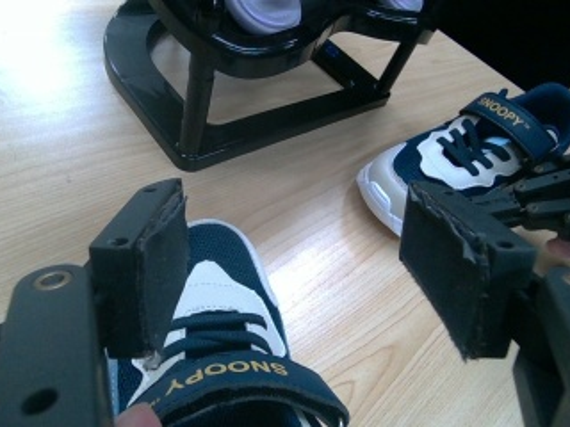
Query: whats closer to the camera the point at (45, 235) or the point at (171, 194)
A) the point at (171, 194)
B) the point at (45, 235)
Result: A
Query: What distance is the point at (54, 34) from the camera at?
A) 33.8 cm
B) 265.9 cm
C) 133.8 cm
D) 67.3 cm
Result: A
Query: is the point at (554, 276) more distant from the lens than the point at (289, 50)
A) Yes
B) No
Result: B
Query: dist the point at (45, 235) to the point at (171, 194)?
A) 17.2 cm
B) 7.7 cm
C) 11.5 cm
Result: A
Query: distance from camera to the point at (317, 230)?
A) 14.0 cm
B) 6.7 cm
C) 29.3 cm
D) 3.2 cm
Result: C
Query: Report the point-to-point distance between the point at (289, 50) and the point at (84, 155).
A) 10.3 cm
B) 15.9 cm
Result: B
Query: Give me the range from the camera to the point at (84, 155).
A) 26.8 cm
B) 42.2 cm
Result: A
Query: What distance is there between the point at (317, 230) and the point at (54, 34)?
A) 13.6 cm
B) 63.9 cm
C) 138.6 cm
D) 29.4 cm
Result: D
